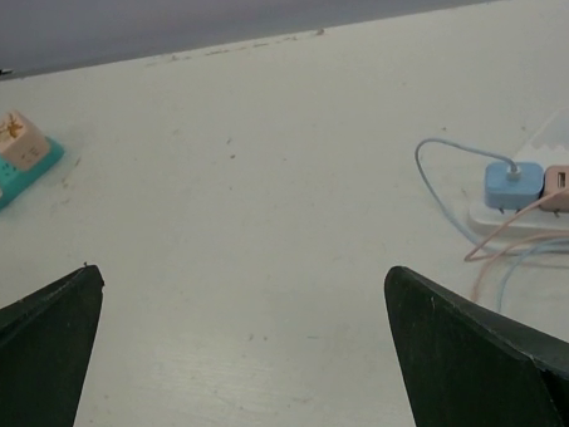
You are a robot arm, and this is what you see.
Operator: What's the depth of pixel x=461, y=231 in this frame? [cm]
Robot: 47.9
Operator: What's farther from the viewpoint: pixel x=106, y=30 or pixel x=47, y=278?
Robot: pixel x=106, y=30
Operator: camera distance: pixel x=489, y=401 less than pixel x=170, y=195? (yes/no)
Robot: yes
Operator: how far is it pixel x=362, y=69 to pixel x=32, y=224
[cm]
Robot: 49.3
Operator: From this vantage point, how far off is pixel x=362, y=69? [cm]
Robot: 61.7
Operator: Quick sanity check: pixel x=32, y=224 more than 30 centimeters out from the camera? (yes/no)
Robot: yes
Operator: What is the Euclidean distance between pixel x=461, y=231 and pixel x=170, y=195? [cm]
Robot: 34.1
